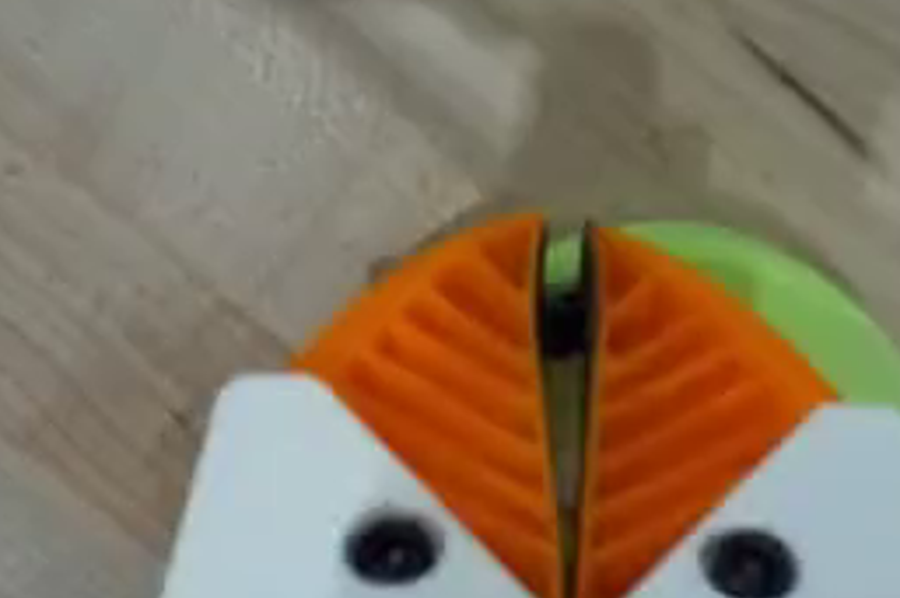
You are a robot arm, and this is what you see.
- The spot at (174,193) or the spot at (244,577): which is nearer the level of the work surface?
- The spot at (174,193)
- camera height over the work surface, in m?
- 0.219 meters
